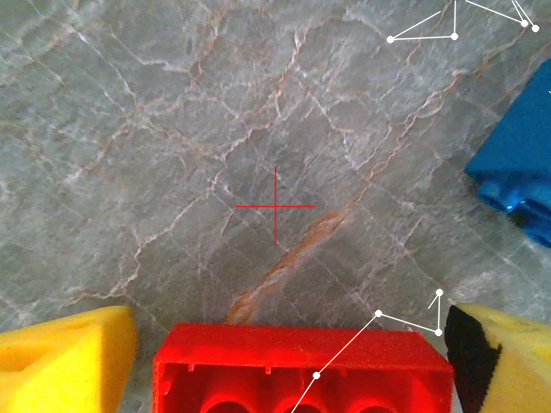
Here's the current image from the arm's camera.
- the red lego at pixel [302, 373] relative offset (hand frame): 0.4 centimeters to the right; 0.3 centimeters down; 1.2 centimeters back
